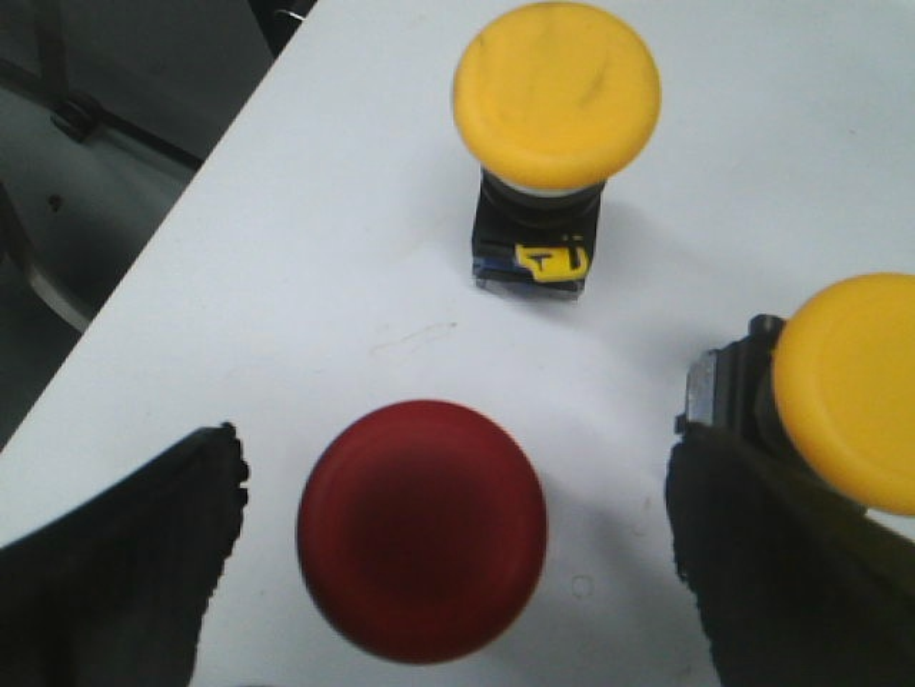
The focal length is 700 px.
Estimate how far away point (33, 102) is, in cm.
109.1
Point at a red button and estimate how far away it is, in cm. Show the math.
Pixel: (423, 511)
Opposite edges: (298, 531), (545, 531)
Span in pixels = 545 - 298 = 247 px
Actual span: about 3.8 cm
Depth = focal length * actual span / span in pixels = 700 * 3.8 / 247 = 10.8 cm
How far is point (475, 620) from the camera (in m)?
0.102
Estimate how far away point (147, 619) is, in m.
0.084
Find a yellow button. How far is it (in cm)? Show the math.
Pixel: (558, 85)
Opposite edges: (453, 95), (659, 95)
Span in pixels = 659 - 453 = 206 px
Actual span: about 3.7 cm
Depth = focal length * actual span / span in pixels = 700 * 3.7 / 206 = 12.6 cm
